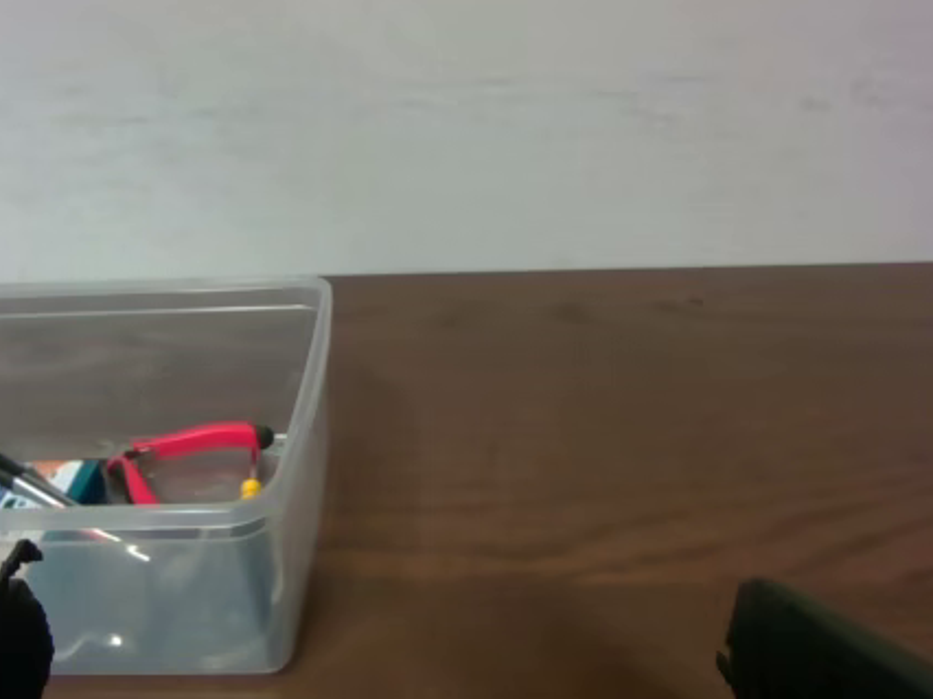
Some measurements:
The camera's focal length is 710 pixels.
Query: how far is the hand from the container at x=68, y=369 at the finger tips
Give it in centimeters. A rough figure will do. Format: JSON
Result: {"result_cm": 36}
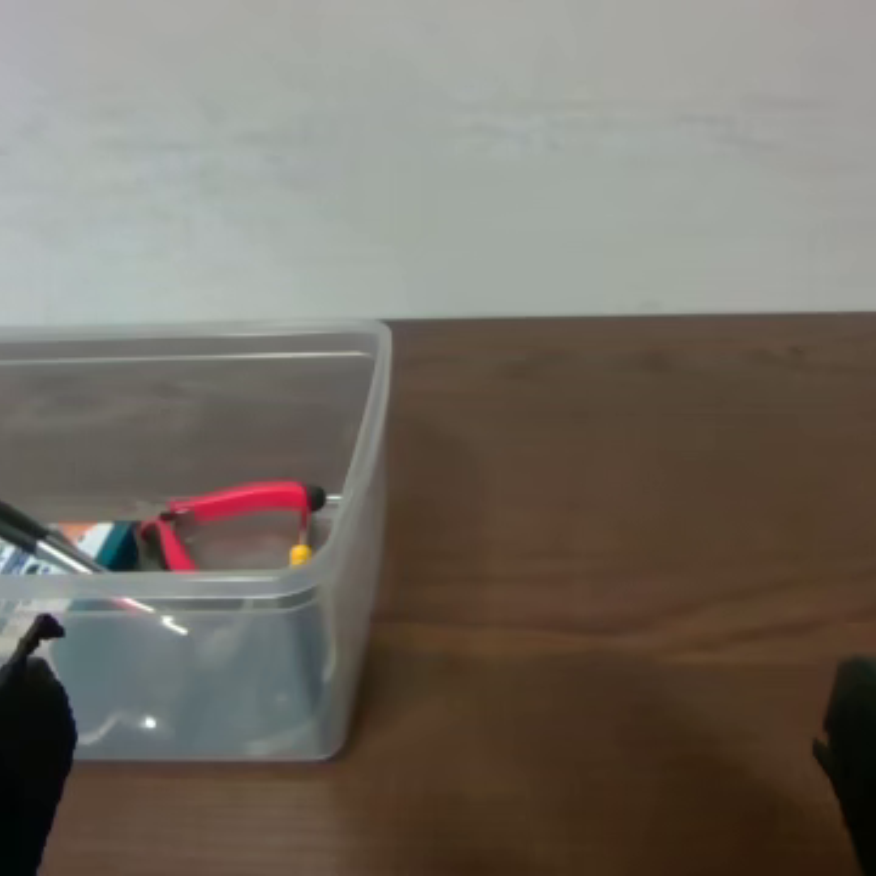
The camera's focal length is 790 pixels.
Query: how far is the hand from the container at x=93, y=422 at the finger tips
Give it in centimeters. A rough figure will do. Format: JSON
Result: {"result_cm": 36}
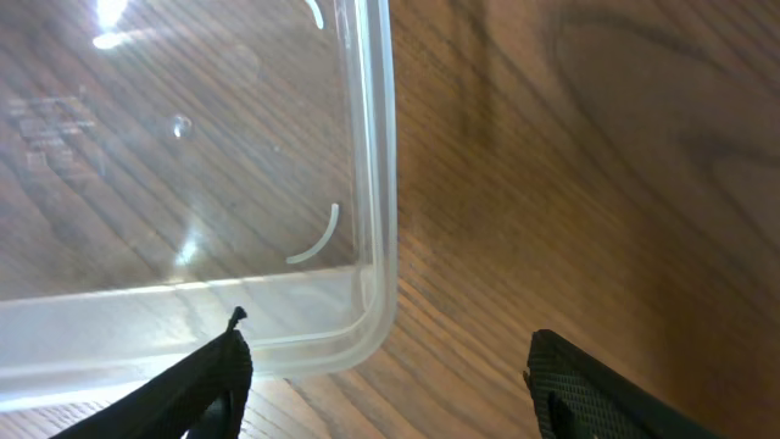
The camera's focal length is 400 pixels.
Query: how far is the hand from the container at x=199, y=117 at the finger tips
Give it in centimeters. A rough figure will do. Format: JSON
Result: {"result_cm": 17}
